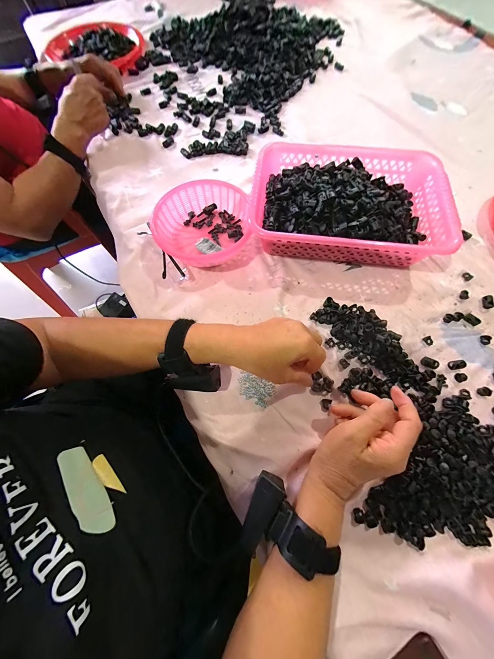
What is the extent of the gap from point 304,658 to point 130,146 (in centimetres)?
81.2

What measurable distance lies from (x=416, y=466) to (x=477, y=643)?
6.31 inches

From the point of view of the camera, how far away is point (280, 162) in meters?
0.43

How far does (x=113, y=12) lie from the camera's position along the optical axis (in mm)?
710

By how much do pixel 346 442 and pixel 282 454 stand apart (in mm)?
90

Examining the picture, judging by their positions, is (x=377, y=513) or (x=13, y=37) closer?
(x=377, y=513)

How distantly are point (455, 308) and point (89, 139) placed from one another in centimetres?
77.5

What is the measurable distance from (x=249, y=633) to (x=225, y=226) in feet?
1.69

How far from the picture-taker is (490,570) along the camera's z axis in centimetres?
25.3

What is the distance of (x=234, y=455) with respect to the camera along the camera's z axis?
30.3 cm

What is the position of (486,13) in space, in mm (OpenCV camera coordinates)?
(878, -1158, 868)

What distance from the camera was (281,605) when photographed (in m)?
0.21

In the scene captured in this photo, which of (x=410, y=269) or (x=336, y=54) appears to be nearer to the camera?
(x=410, y=269)

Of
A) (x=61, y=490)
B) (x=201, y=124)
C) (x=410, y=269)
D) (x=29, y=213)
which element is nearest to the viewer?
(x=61, y=490)

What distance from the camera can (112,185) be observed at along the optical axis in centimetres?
47.7

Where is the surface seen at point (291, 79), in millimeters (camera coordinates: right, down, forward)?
(112, -629, 594)

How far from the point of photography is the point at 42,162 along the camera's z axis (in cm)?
46.9

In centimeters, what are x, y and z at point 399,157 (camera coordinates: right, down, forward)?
(26.4, -29.8, 41.0)

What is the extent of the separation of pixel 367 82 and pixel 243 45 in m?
0.34

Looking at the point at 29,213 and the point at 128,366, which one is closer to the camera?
the point at 128,366

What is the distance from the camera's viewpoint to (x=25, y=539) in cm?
16.3

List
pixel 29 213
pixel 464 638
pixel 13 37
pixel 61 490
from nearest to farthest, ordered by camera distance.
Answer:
pixel 61 490 < pixel 464 638 < pixel 29 213 < pixel 13 37

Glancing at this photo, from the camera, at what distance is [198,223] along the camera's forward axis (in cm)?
44.0
